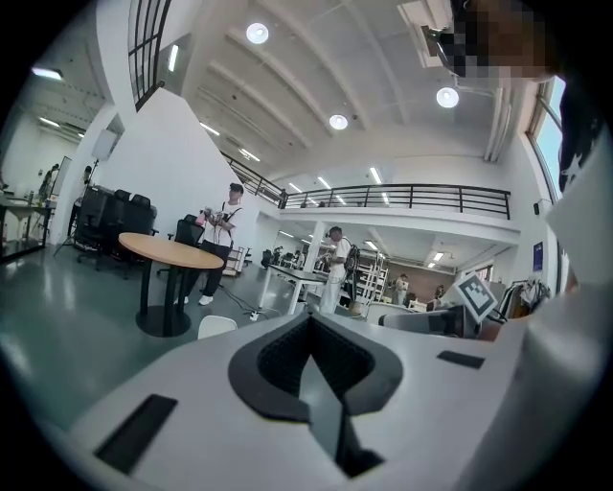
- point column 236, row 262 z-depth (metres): 3.42
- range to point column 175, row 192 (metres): 2.25
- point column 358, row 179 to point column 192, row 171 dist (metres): 6.49
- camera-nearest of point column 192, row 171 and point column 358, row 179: point column 192, row 171
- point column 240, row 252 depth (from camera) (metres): 3.50
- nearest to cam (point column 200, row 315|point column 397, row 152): point column 200, row 315
